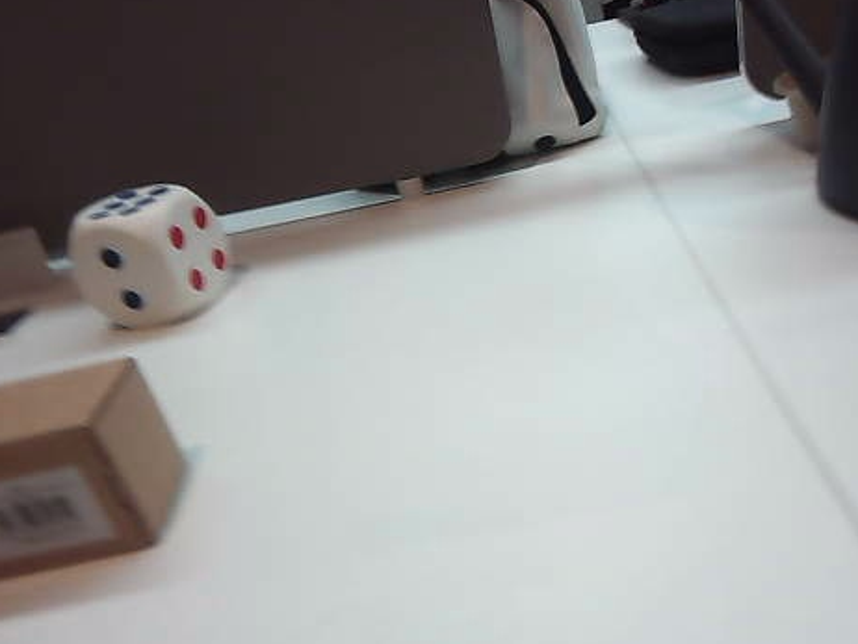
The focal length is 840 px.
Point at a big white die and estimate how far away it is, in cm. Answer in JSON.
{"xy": [149, 253], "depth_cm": 58.0}
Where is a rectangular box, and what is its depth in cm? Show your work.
Location: (54, 470)
Endpoints: (11, 385), (50, 566)
Apparent size = √((50 - 11)² + (566 - 385)²) = 185 px
True size ≈ 8.7 cm
Distance from the camera = focal length × true size / apparent size = 840 × 8.7 / 185 = 39.5 cm
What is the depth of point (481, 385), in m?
0.449
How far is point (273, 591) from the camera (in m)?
0.342
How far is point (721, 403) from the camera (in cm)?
39.0
